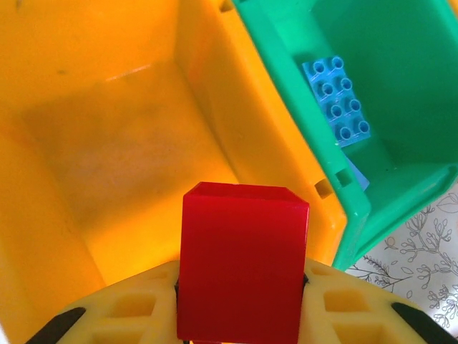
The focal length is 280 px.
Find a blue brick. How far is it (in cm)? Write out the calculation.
Pixel: (331, 86)
Edges: (320, 59), (355, 142)
Size in the image = √((355 − 320)² + (142 − 59)²) = 90 px
Physical size ≈ 6.1 cm
Distance from the camera = focal length × physical size ÷ size in the image = 280 × 6.1 ÷ 90 = 19.0 cm
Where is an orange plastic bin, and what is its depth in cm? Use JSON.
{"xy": [134, 102], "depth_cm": 17.6}
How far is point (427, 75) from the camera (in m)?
0.165
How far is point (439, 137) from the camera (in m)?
0.174
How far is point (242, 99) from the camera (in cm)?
12.8
